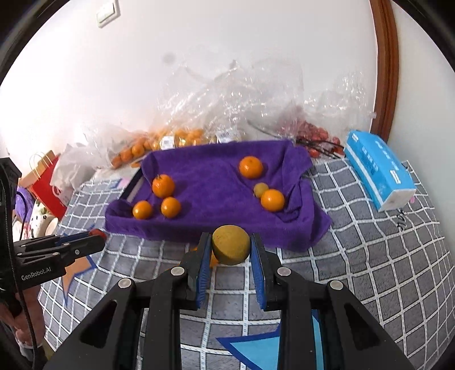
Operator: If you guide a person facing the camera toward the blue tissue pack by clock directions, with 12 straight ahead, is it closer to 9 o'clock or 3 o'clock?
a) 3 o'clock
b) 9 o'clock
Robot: b
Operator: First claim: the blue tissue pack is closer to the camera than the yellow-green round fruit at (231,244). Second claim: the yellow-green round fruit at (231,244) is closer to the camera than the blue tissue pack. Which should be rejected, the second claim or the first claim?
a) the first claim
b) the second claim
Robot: a
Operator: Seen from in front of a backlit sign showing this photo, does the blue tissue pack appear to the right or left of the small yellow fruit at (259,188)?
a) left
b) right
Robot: b
